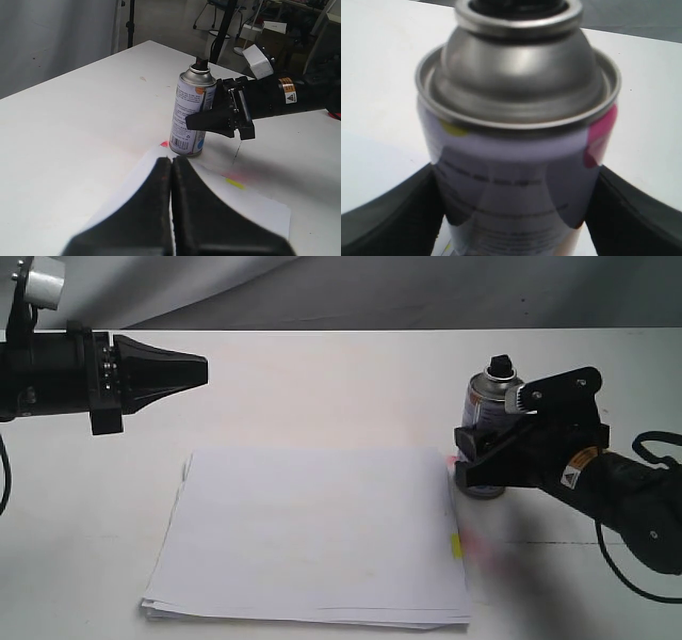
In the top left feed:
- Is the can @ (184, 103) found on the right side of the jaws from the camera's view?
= yes
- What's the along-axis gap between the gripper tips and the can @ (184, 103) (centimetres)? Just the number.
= 27.5
